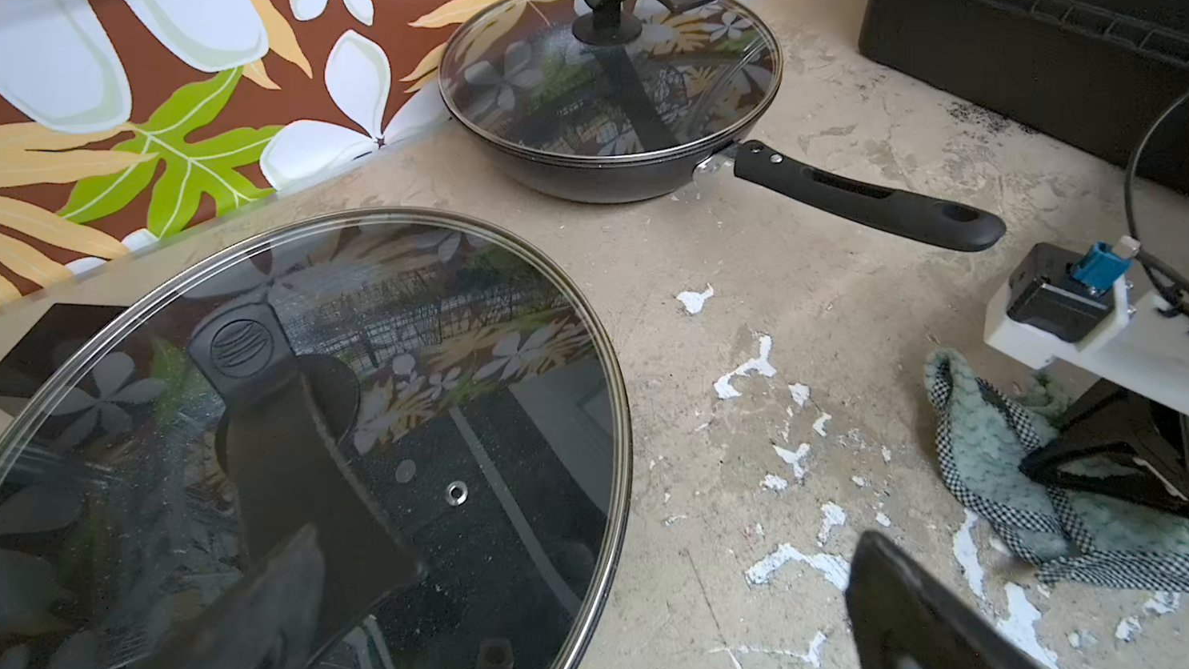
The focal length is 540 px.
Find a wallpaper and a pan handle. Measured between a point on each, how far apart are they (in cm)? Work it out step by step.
Wallpaper: pixel (129, 41), depth ≈ 42.6 cm
Pan handle: pixel (934, 221), depth ≈ 29.2 cm
Gap in the image plane ≈ 57.2 cm
Depth gap = 42.6 - 29.2 = 13.4 cm
Total distance = √(gap in the image plane² + depth gap²) = √(57.2² + 13.4²) = 58.7 cm
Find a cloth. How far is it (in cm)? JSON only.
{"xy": [1089, 538], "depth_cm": 28.6}
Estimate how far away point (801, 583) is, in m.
0.291
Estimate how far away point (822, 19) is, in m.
0.711
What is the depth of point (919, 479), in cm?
32.4
